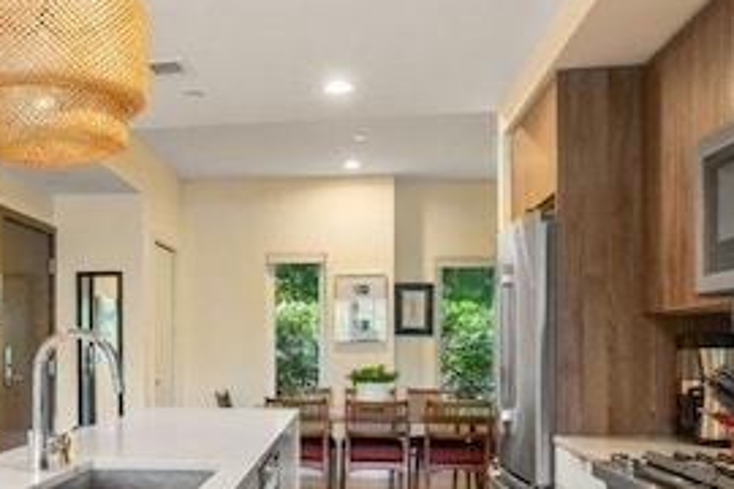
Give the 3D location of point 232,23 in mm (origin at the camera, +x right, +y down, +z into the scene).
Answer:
(-547, -855, 3479)

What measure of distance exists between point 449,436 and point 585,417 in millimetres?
2548

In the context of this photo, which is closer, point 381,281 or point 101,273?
point 101,273

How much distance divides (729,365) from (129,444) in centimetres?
205

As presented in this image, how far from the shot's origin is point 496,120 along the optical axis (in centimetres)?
534

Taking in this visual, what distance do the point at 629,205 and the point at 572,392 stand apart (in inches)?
29.1

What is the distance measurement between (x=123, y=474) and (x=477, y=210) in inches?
238

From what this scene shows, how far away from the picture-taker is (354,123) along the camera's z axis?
17.9ft

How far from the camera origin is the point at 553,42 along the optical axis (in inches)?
138

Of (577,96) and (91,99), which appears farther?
(577,96)

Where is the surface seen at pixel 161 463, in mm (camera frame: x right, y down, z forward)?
(-562, 597, 2228)

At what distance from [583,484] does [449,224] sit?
5131mm

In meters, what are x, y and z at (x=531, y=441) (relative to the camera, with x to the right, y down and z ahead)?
(0.63, 0.78, 3.39)

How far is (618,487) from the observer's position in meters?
2.31

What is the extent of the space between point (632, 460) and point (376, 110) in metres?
2.95

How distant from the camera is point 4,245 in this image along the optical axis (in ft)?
17.9

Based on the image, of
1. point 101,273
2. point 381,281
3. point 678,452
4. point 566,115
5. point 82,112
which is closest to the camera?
point 82,112

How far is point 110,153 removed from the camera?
219 centimetres

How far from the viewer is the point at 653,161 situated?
133 inches

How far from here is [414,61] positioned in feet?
13.5

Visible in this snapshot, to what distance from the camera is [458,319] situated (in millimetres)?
7886

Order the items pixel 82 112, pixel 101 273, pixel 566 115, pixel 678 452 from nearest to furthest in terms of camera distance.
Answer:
1. pixel 82 112
2. pixel 678 452
3. pixel 566 115
4. pixel 101 273
